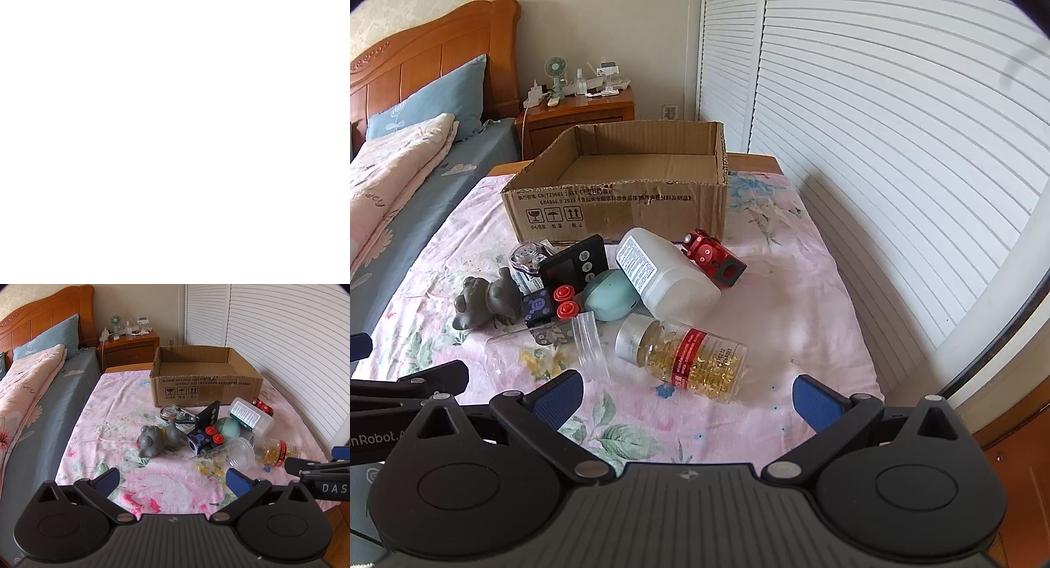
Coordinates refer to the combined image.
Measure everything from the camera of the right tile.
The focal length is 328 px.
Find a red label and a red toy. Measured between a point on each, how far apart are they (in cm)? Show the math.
Red label: at (691, 356), depth ~ 21.8 cm
Red toy: at (715, 258), depth ~ 28.9 cm
Offset across the image ~ 7.8 cm
Depth offset = 28.9 - 21.8 = 7.1 cm
Total distance = sqrt(offset across the image**2 + depth offset**2) = sqrt(7.8**2 + 7.1**2) = 10.5 cm
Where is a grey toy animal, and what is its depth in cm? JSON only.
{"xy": [482, 302], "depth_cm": 26.4}
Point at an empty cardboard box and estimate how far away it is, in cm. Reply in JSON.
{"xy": [622, 201], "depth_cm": 32.1}
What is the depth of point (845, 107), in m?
0.43
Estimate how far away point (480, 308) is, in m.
0.26
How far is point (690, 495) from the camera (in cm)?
5.0
